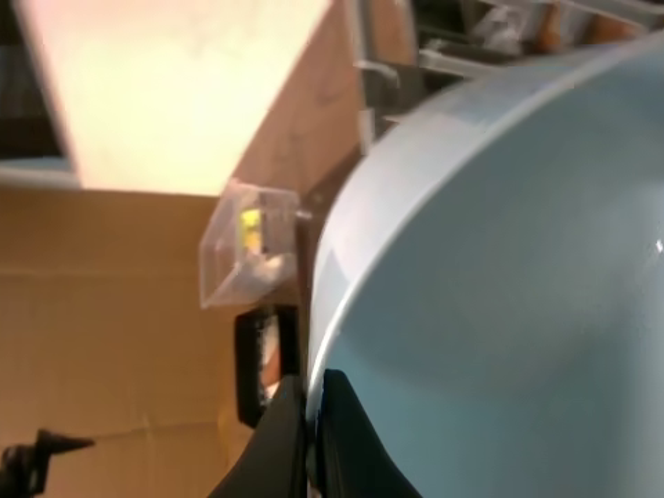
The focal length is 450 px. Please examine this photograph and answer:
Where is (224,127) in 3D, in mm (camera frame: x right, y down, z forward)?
(-205, -230, 842)

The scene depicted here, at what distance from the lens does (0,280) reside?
3.234ft

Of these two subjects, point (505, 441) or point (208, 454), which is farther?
point (208, 454)

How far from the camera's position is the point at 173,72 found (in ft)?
2.179

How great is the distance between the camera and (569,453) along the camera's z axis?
146mm

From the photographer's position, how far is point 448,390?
149 mm

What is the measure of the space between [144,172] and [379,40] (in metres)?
0.777

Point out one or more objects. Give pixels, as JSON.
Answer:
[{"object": "pale blue cup", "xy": [530, 249]}]

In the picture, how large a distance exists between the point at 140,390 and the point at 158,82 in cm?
73.7

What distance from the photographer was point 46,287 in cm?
102.1

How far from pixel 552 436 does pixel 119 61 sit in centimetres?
70.4

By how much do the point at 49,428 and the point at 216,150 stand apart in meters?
0.730

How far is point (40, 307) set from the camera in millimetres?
1008

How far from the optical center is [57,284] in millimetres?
1032

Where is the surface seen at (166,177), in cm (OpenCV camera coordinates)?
(-40.3, -17.4, 107.0)

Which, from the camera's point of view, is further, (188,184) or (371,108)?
(188,184)

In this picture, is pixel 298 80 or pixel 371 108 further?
pixel 298 80

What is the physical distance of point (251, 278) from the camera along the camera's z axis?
2.141 feet
